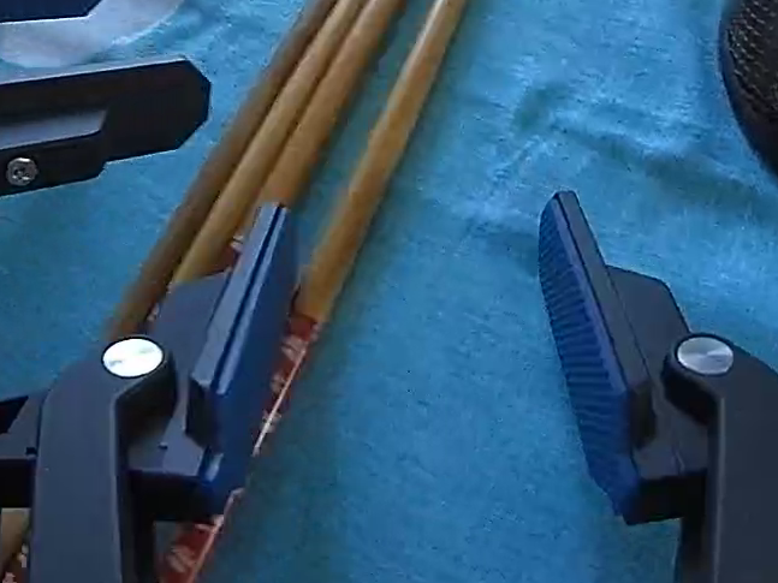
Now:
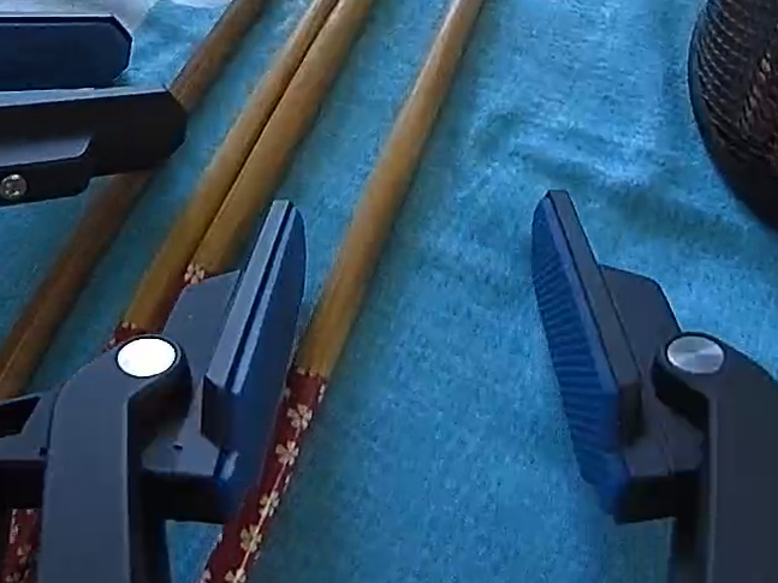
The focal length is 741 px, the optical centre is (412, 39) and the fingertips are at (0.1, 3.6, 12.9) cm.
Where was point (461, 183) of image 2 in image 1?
[503, 156]
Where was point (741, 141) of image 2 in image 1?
[773, 112]
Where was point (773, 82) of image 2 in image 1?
out of view
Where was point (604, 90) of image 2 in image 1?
[640, 67]
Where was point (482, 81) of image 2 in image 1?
[521, 59]
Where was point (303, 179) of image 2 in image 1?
[344, 155]
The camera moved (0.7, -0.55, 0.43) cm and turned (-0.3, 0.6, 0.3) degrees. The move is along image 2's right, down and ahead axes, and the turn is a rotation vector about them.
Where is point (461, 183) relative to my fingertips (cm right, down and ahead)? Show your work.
In image 1: (503, 156)
Lens distortion: small
Without the rotation = (503, 156) rotated by (0.3, -0.6, -0.3) degrees = (496, 151)
Parallax in x = 496 - 461 = 35 px
Pixels from centre = 496 - 412 = 84 px
Depth = (focal length × move right - pixels from centre × move ahead) / parallax = (741 × 0.7 - 84 × 0.43) / 35 = (518.7 - 36.12) / 35 = 482.58 / 35 = 13.8 cm
Right of the camera = (x - centre x) × depth / focal length = (461 - 412) × 13.8 / 741 = 0.9 cm
Down from the camera = (y - centre y) × depth / focal length = (183 - 39) × 13.8 / 741 = 2.7 cm
From the fingertips = (right, down, depth) - fingertips = (0.9, 2.7, 13.8) - (0.1, 3.6, 12.9) = (0.8, -0.9, 0.9) cm
If I closed now, would that point be between the fingertips? maybe
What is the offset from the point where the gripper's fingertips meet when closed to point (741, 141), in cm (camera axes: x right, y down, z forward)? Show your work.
In image 1: (773, 112)
Lens distortion: significant, but it mostly cancels in the depth
Without the rotation = (773, 112) rotated by (0.3, -0.6, -0.3) degrees = (764, 106)
Parallax in y = 106 - 141 = -35 px
Pixels from centre = 106 - 39 = 67 px
Depth = (focal length × move down - pixels from centre × move ahead) / parallax = (741 × (-0.55) - 67 × 0.43) / (-35) = (-407.55 - 28.81) / (-35) = -436.36 / (-35) = 12.5 cm
Right of the camera ≈ 6.0 cm
Down from the camera ≈ 1.9 cm
From the fingertips = (right, down, depth) - fingertips = (6.0, 1.9, 12.5) - (0.1, 3.6, 12.9) = (5.9, -1.7, -0.4) cm
If I closed now, would that point be between the fingertips? no
